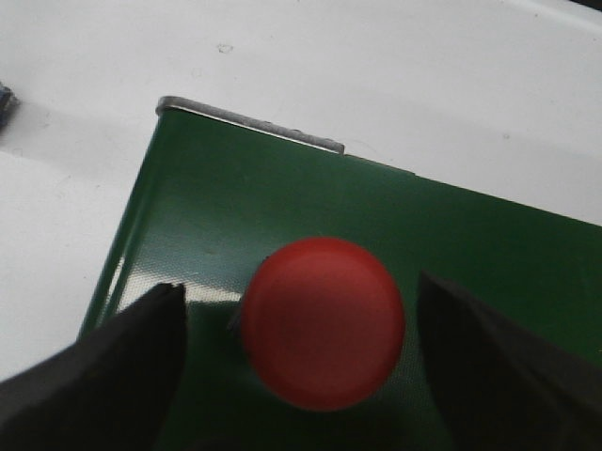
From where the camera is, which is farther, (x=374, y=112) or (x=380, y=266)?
(x=374, y=112)

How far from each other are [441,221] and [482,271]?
0.085 ft

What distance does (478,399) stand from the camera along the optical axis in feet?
0.31

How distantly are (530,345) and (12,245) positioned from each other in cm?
23.8

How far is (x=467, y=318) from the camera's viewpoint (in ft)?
0.33

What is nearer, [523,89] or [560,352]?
[560,352]

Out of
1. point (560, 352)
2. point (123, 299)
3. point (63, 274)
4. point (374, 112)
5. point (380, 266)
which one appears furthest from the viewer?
point (374, 112)

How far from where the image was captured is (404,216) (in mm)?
192

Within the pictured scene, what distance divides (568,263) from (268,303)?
14.7 centimetres

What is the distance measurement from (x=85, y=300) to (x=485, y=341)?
0.20m

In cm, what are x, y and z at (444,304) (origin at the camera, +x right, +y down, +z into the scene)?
(3.4, 2.4, 11.1)

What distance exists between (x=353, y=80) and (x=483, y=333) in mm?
216

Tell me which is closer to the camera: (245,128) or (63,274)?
(245,128)

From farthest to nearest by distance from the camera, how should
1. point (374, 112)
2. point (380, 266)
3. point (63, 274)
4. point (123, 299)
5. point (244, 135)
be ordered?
point (374, 112)
point (63, 274)
point (244, 135)
point (123, 299)
point (380, 266)

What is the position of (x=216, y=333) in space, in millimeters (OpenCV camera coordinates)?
(-31, 48, 171)

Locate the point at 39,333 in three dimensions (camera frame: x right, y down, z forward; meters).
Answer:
(-0.127, 0.062, 0.225)

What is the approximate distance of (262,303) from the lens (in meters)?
0.11

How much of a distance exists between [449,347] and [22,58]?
10.51 inches

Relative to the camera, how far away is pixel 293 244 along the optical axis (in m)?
0.12

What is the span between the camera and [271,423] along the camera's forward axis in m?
0.17

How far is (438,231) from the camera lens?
192mm

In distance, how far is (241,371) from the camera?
169 millimetres

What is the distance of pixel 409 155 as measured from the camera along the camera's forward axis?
27.5cm
